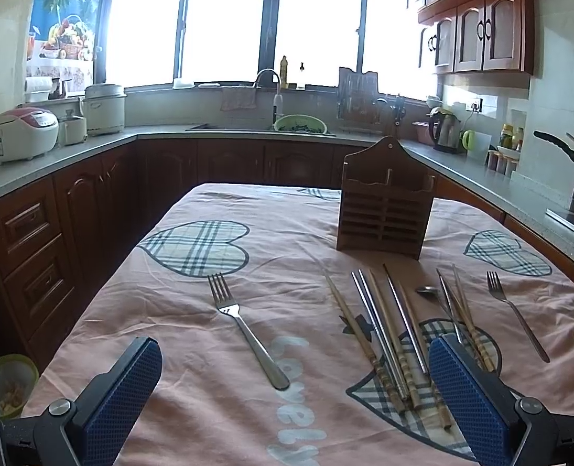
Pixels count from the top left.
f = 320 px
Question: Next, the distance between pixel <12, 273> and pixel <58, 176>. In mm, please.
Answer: 414mm

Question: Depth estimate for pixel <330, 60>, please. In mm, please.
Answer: 2244mm

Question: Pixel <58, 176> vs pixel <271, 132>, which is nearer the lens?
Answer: pixel <58, 176>

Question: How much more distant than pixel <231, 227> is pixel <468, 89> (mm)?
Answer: 1348mm

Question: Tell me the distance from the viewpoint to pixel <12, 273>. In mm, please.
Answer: 770mm

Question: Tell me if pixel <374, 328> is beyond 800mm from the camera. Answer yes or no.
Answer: no

